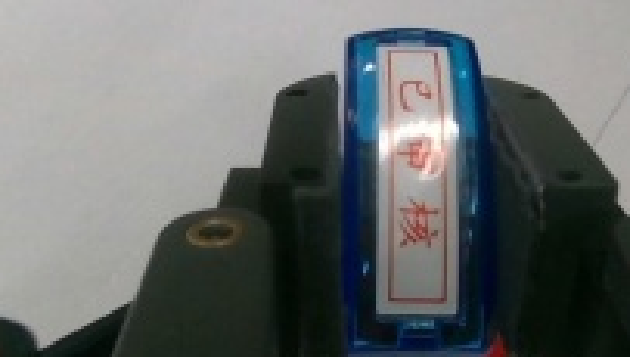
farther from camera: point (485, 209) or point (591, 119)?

point (591, 119)

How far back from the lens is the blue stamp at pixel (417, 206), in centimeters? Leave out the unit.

9.5

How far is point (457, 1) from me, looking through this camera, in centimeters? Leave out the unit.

20.4

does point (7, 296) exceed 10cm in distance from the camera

yes

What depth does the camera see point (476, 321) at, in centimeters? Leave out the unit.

9.5

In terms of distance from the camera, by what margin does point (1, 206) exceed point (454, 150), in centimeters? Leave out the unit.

7.4

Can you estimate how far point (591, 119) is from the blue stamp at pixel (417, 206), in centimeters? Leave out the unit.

11.3

